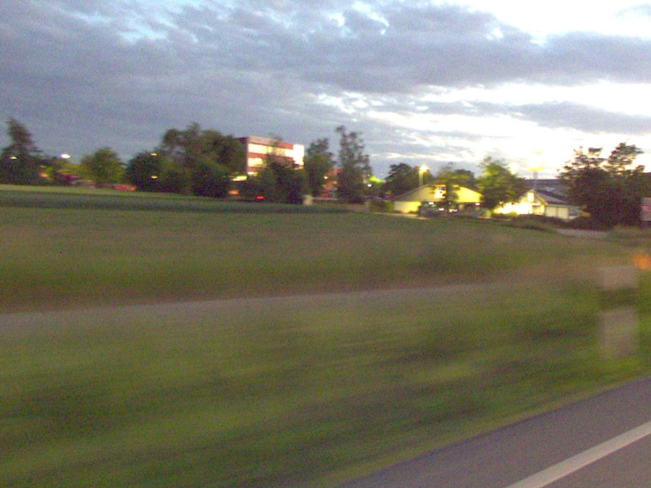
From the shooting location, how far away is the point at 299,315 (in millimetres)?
6816

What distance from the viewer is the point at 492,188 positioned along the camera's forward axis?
7774cm

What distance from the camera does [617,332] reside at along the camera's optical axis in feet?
27.3

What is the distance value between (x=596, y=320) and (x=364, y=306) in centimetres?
396

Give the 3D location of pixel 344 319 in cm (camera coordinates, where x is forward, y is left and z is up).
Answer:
(756, -26, -90)

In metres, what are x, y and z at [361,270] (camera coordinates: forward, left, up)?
(14.01, -0.87, -0.59)

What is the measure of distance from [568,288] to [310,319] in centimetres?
560

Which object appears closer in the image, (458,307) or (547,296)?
(458,307)

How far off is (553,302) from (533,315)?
0.43 m

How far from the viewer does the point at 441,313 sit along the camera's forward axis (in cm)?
781

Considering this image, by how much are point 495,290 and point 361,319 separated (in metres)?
2.87

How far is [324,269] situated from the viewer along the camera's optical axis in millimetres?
13386

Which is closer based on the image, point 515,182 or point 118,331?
point 118,331

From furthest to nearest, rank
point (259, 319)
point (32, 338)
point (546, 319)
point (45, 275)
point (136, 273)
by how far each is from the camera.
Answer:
point (136, 273) > point (45, 275) > point (546, 319) > point (259, 319) > point (32, 338)

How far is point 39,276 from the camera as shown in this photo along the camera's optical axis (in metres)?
10.3

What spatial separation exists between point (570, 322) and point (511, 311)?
119cm

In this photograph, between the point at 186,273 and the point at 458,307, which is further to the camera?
the point at 186,273

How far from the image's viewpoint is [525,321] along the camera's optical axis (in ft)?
27.4

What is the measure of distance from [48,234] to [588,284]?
67.1 feet

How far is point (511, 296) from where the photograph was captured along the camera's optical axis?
878cm

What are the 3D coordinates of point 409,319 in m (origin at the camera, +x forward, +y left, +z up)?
(7.47, -1.06, -0.91)

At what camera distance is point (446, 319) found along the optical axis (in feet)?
26.4

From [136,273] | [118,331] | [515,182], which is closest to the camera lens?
[118,331]
